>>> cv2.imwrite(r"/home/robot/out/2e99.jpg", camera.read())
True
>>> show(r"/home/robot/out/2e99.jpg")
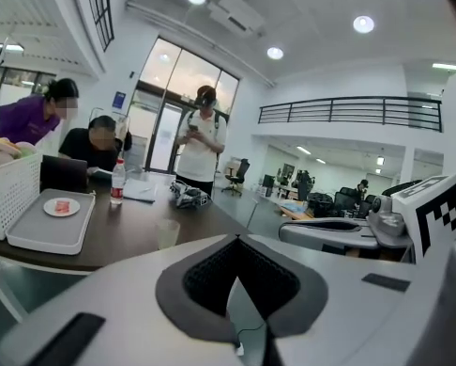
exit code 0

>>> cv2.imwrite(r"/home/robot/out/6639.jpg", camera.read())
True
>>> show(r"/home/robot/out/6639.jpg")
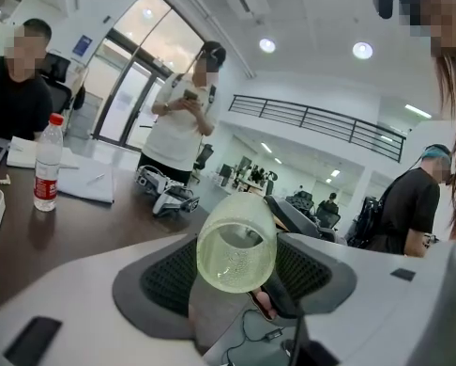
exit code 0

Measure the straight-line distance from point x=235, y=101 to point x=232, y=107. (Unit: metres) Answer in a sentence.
It comes to 0.31 m.

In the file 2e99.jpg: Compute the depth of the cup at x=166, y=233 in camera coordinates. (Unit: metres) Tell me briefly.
Roughly 0.48 m.

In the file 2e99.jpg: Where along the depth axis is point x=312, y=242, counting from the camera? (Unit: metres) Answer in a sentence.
It's roughly 0.12 m from the lens.

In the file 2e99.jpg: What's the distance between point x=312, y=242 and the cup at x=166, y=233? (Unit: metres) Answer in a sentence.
The distance is about 0.48 m.

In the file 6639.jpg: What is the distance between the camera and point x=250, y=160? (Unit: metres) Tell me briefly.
Around 5.89 m.

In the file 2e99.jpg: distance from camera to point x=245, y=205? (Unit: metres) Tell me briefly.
Depth: 3.71 m.

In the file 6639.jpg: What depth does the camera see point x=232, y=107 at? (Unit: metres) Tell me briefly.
Roughly 5.11 m.

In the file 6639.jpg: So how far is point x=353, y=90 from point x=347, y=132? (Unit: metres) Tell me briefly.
~1.45 m

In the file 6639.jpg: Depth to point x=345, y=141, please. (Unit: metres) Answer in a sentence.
Point x=345, y=141 sits about 3.07 m away.

